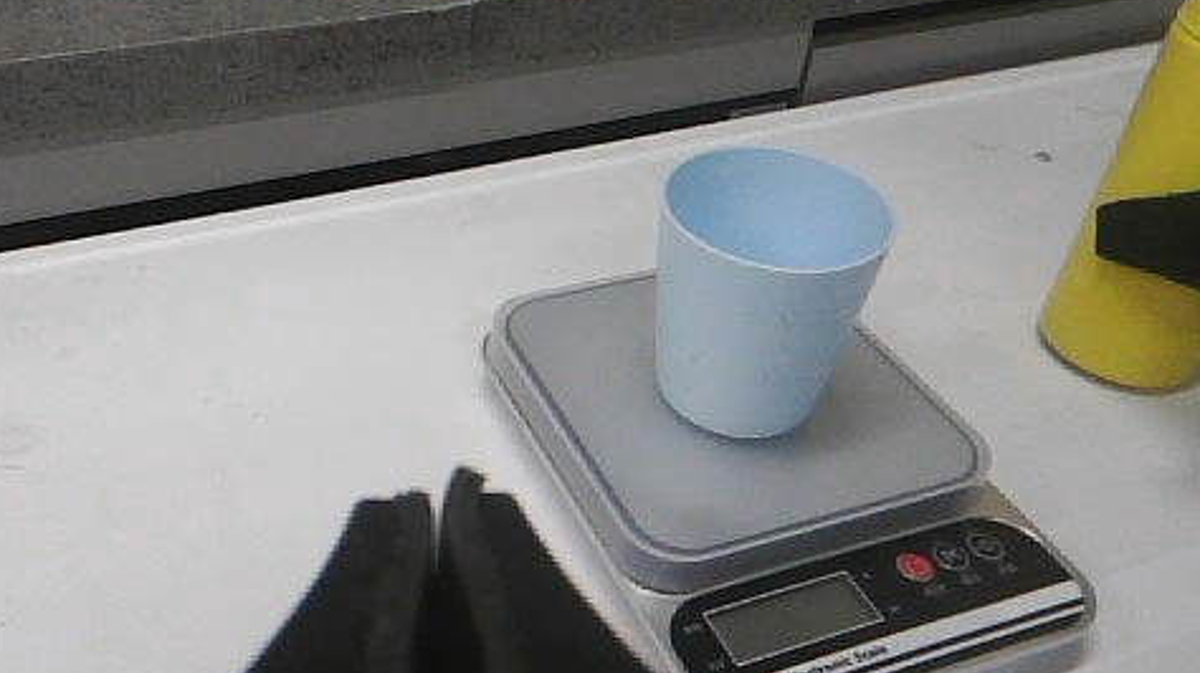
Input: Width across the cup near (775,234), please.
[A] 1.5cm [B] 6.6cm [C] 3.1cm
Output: B
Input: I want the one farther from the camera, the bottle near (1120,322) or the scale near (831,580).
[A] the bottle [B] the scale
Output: A
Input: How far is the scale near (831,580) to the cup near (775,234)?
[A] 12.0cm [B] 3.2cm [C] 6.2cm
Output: A
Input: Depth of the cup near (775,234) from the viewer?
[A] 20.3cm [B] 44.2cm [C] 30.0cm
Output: B
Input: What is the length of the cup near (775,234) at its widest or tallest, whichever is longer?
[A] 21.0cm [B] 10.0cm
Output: B
